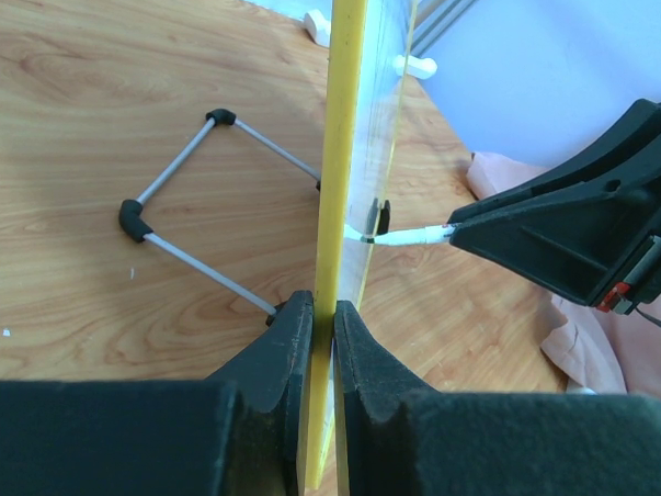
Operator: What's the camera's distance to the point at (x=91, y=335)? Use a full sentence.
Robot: The distance from the camera to the point at (x=91, y=335) is 207 mm.
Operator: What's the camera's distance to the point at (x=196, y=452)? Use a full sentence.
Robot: The distance from the camera to the point at (x=196, y=452) is 31 mm.
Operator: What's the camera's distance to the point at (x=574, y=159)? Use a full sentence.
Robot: The distance from the camera to the point at (x=574, y=159) is 260 mm.
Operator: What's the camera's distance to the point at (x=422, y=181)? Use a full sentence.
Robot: The distance from the camera to the point at (x=422, y=181) is 582 mm.
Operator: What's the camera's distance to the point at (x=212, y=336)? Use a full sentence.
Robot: The distance from the camera to the point at (x=212, y=336) is 250 mm.
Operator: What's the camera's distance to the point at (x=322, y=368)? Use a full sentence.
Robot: The distance from the camera to the point at (x=322, y=368) is 134 mm.
